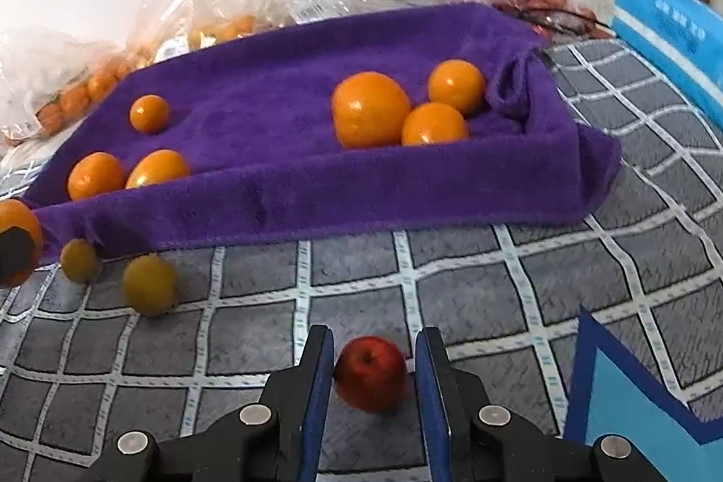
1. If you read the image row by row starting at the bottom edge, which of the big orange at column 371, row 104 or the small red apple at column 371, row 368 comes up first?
The small red apple
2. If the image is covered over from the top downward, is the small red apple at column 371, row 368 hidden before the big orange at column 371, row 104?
No
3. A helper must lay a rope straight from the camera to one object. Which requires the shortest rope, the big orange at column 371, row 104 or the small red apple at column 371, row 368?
The small red apple
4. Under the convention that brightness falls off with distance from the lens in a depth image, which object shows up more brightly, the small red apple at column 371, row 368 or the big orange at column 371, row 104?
The small red apple
